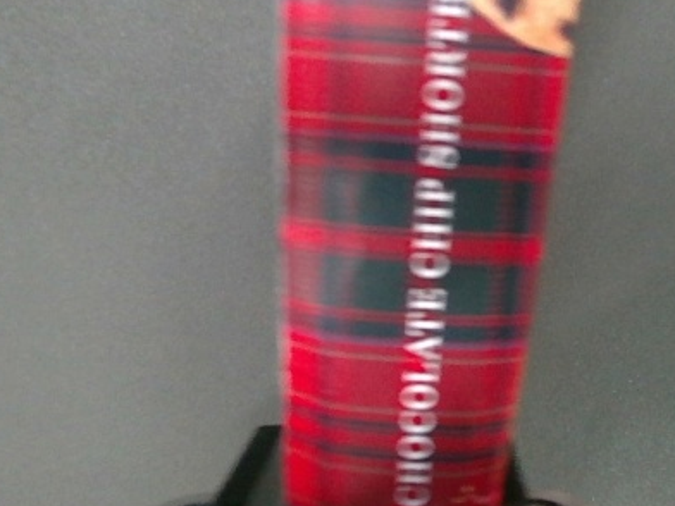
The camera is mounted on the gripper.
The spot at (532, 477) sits 19.5 centimeters from the camera.
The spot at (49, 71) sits 16.9 centimeters from the camera.
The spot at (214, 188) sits 17.5 centimeters from the camera.
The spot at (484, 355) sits 10.2 centimeters from the camera.
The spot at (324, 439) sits 10.9 centimeters from the camera.
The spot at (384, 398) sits 10.5 centimeters from the camera.
